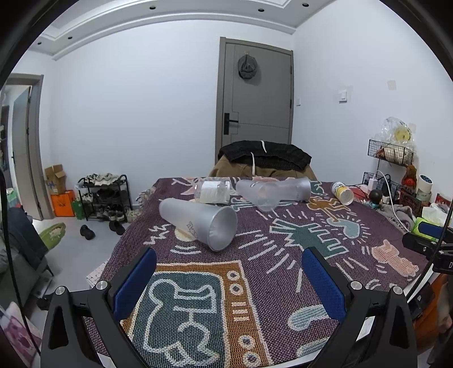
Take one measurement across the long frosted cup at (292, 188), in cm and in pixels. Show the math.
Real size: about 7.1 cm
Opposite edges: (292, 178), (294, 200)
Size in the image = sqrt((294 - 292)^2 + (200 - 178)^2) = 22 px
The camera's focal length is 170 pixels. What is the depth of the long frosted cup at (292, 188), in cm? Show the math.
Distance from the camera = focal length * real size / size in the image = 170 * 7.1 / 22 = 54.9 cm
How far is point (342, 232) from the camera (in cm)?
37.3
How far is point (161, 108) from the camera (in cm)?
154.5
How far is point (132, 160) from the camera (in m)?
1.69
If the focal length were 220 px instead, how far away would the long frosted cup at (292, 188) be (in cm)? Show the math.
Distance from the camera = focal length * real size / size in the image = 220 * 7.1 / 22 = 71.0 cm
